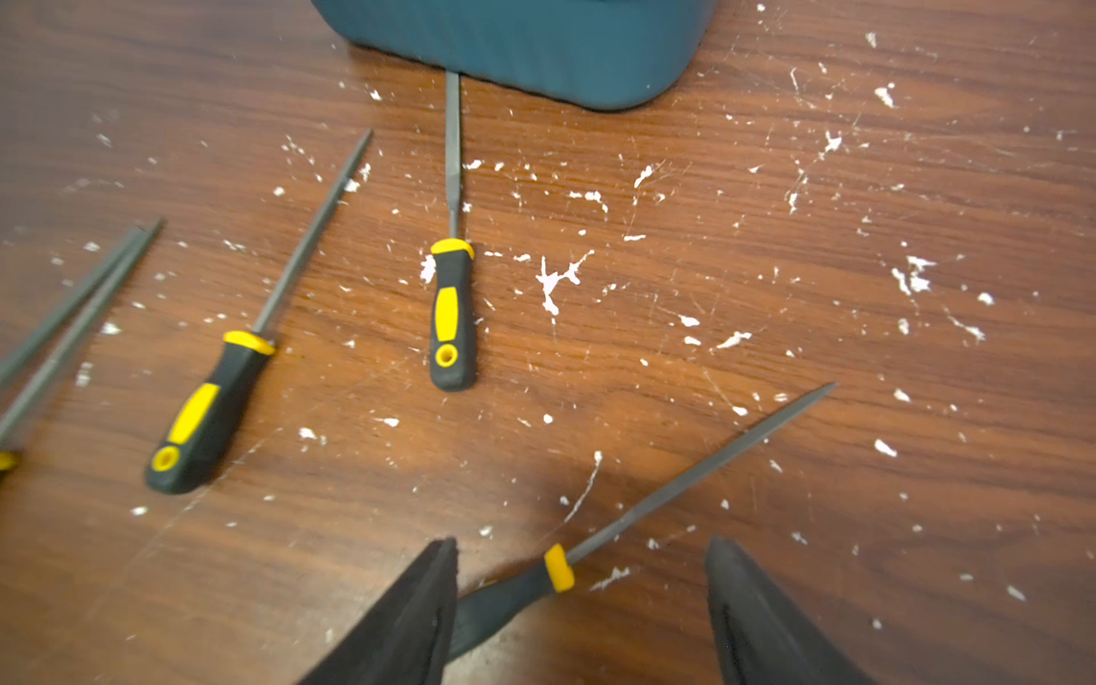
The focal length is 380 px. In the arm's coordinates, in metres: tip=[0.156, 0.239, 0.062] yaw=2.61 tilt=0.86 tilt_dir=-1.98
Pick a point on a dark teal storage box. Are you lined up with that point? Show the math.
Dark teal storage box: at (591, 53)
Spot straight below the gripper: (575, 547)
Error right in the picture ~ 0.013 m
Error up in the picture ~ 0.184 m
Picture right, in the arm's axes = (cos(yaw), sin(yaw)) = (cos(2.61), sin(2.61)) = (-0.862, 0.507)
Picture up, in the arm's axes = (-sin(yaw), cos(yaw)) = (-0.507, -0.862)
Move = error right * picture right + error up * picture up = 0.013 * (-0.862, 0.507) + 0.184 * (-0.507, -0.862) = (-0.104, -0.152) m
New position = tip + move = (0.156, 0.239) + (-0.104, -0.152) = (0.052, 0.087) m
Distance to move = sqrt((-0.104)**2 + (-0.152)**2) = 0.184 m
Lined up (within 0.02 m)? 0.184 >= 0.02, so no
